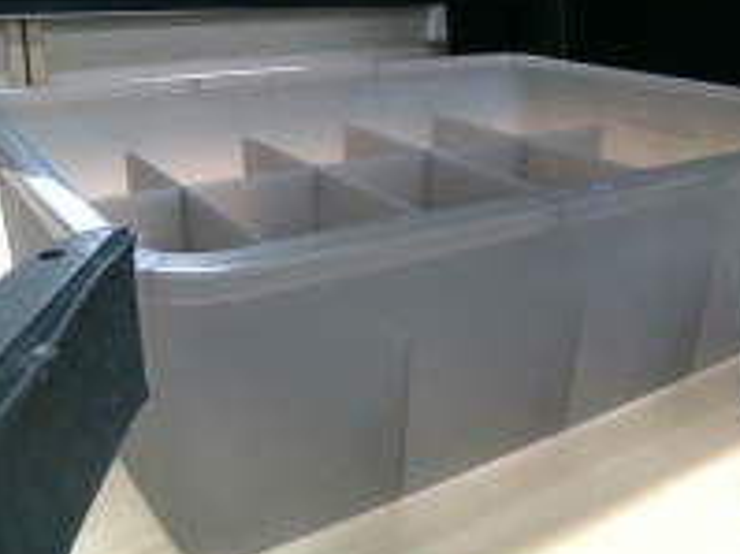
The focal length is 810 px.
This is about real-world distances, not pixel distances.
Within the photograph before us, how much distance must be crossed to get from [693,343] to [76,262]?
226 millimetres

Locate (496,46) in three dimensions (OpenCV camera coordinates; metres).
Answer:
(0.231, -0.423, 1.454)

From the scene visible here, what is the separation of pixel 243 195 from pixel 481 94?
0.646 feet

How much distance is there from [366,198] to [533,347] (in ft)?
0.355

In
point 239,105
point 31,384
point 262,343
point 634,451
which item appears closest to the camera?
point 31,384

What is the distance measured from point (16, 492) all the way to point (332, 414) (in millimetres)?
122

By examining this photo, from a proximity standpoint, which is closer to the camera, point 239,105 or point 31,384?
point 31,384

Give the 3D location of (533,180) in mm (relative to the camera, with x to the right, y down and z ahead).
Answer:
(82, -49, 402)

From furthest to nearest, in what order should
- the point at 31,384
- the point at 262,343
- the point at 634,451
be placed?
the point at 634,451 > the point at 262,343 > the point at 31,384

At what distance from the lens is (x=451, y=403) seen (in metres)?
0.209

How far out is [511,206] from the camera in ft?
0.614

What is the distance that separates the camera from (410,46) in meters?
1.523

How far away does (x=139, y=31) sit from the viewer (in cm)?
130.7

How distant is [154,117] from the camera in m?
0.367

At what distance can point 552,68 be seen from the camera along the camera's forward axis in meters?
0.447

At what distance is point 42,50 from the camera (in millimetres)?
1266

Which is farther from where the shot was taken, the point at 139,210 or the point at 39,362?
the point at 139,210

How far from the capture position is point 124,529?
20.3 centimetres

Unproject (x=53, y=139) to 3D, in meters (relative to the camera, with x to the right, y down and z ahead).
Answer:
(-0.137, -0.060, 0.343)

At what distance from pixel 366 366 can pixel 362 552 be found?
0.151 feet

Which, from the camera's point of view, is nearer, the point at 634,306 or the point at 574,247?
the point at 574,247

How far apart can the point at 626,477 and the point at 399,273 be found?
0.095 m

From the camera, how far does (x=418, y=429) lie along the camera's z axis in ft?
0.676
